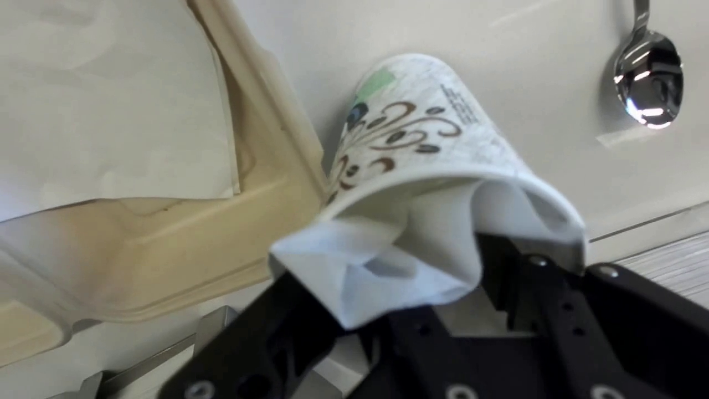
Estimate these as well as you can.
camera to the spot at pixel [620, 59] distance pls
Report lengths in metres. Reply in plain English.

It's about 0.217 m away.

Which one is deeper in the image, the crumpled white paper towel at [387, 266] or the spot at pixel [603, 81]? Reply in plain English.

I'd go with the spot at pixel [603, 81].

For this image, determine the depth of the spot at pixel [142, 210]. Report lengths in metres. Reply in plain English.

The spot at pixel [142, 210] sits about 0.231 m away.

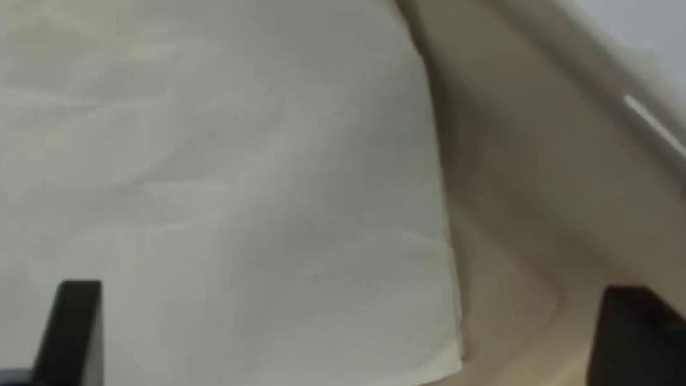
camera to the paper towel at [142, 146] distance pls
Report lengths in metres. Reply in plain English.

It's about 0.191 m away.

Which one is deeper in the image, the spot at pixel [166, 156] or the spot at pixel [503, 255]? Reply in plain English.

I'd go with the spot at pixel [503, 255].

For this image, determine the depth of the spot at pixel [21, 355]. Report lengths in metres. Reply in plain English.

The spot at pixel [21, 355] sits about 0.201 m away.

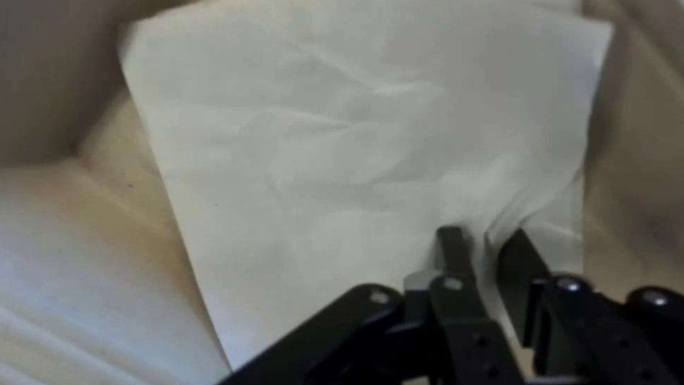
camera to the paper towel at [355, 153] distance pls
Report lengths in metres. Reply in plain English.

It's about 0.155 m away.

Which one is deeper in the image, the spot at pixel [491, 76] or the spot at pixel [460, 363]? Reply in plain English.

I'd go with the spot at pixel [491, 76].

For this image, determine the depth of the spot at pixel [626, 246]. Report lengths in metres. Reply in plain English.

The spot at pixel [626, 246] sits about 0.169 m away.

